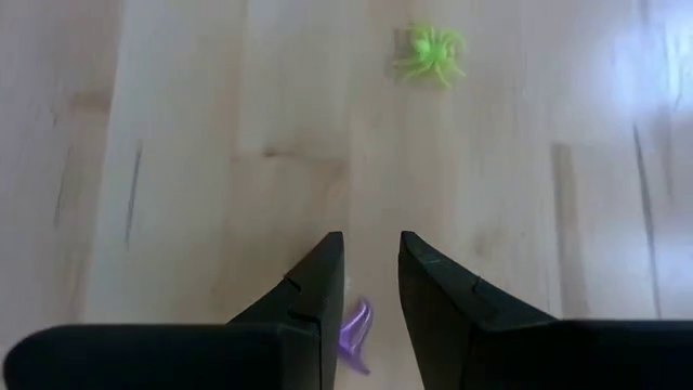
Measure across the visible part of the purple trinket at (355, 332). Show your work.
Physical size ≈ 2.4 cm
Endpoints: (353, 369), (358, 300)
Size in the image = sqrt((358 - 353)^2 + (369 - 300)^2) = 69 px
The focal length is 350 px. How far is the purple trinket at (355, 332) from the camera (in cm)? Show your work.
Distance from the camera = focal length * physical size / size in the image = 350 * 2.4 / 69 = 12.2 cm
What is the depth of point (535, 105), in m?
0.153
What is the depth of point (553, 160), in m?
0.150
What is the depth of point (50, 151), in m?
0.122
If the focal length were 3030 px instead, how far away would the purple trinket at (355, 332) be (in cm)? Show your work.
Distance from the camera = focal length * physical size / size in the image = 3030 * 2.4 / 69 = 105.4 cm
